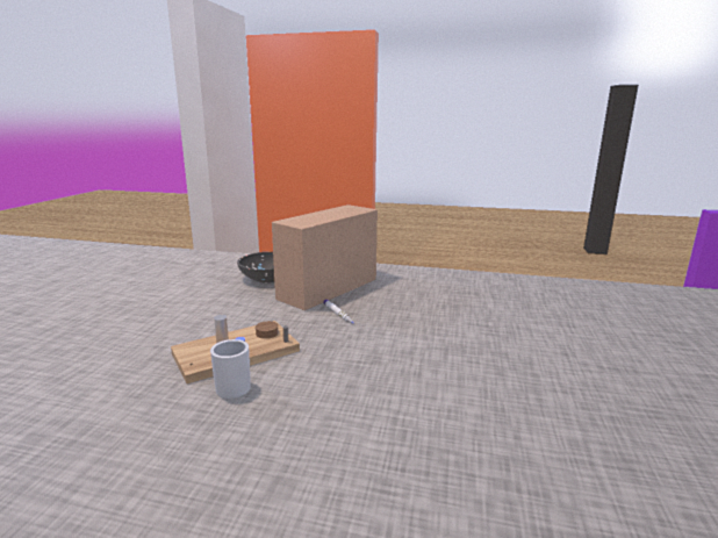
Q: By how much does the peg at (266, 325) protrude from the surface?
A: 1 centimeter
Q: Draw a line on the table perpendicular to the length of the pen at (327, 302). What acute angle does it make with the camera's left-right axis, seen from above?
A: 31 degrees
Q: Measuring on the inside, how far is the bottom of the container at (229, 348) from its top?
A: 4 centimeters
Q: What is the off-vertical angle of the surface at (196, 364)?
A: 90 degrees
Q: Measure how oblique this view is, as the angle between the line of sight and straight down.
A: 71 degrees
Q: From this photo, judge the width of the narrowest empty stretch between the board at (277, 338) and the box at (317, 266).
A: 6 centimeters
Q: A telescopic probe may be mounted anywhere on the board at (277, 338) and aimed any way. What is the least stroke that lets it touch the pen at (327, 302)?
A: 9 centimeters
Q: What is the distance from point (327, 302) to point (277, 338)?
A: 13 centimeters
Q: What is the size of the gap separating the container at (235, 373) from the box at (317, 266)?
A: 19 centimeters
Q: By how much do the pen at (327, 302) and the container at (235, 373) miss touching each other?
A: 18 centimeters
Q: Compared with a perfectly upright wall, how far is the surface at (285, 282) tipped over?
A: 0 degrees
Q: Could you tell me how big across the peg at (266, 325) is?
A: 3 centimeters
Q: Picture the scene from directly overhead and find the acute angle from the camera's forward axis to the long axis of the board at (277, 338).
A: 57 degrees
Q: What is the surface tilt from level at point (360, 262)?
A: 90 degrees
